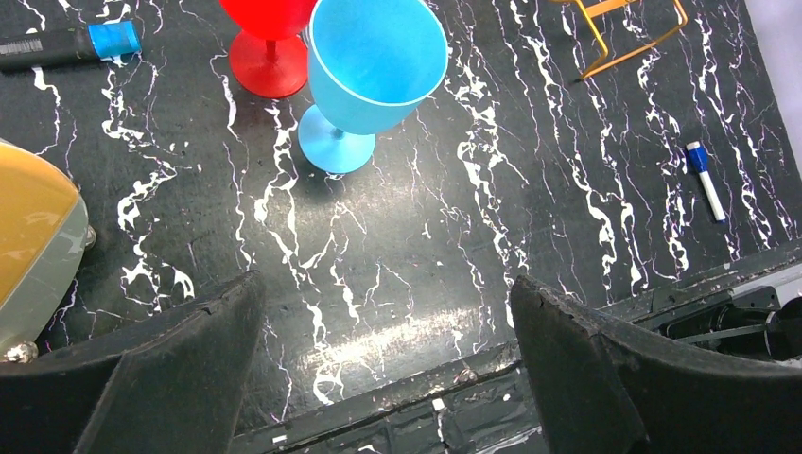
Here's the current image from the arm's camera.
**For someone being photographed and looking back at this camera, is the red goblet on their left or right?
1) right 2) left**
1) right

**Someone facing the camera is told to glance toward the red goblet. With 12 o'clock straight ahead, should they glance nearer 3 o'clock or 9 o'clock?
1) 9 o'clock 2) 3 o'clock**
2) 3 o'clock

